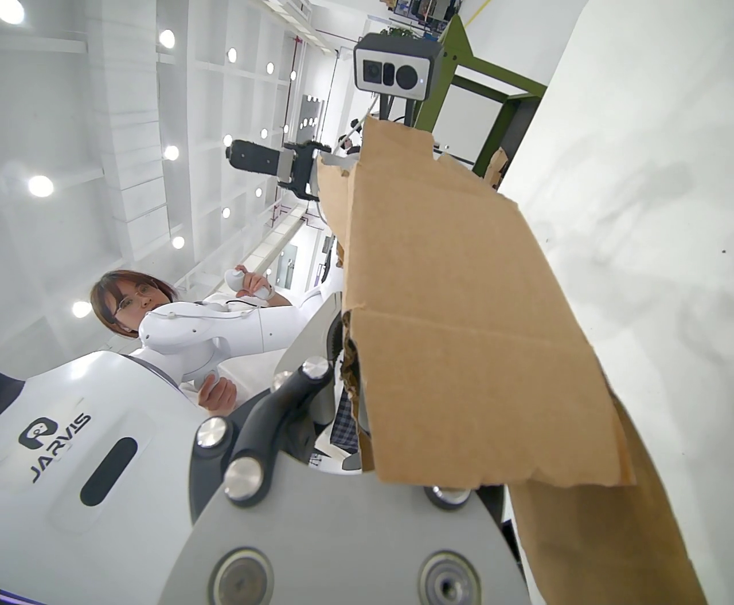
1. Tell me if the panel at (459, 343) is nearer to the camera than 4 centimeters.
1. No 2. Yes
1
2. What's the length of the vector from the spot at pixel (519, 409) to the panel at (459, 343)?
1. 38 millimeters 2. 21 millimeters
2
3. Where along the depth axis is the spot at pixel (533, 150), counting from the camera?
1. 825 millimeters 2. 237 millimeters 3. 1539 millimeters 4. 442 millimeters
4
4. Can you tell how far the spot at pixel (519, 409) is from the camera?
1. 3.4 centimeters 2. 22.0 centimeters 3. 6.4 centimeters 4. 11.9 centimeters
3
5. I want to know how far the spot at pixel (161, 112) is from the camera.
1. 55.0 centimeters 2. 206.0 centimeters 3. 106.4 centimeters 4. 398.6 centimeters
4
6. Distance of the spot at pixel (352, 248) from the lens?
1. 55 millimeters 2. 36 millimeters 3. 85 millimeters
3
